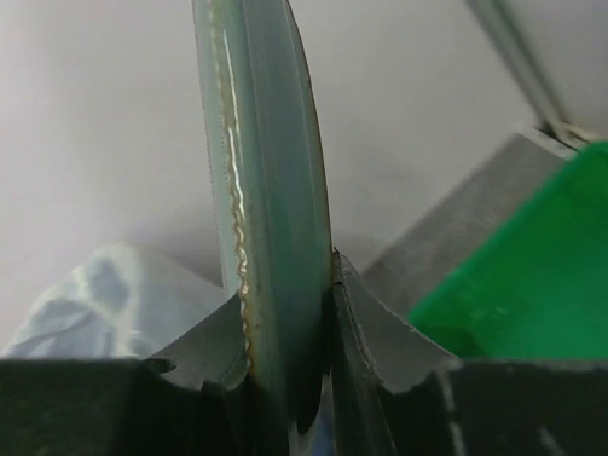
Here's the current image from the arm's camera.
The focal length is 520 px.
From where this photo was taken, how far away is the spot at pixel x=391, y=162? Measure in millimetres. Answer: The camera is 587 mm from the spot at pixel x=391, y=162.
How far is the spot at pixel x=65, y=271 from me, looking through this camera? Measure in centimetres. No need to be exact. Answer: I'd say 55 cm.
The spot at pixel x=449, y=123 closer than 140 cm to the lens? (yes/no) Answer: yes
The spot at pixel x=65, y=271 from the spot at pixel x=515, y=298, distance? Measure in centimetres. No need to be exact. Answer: About 45 cm, straight-line.
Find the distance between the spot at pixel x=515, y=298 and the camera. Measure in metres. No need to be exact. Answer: Its depth is about 0.49 m.
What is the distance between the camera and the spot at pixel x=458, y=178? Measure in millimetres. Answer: Depth: 623 mm.
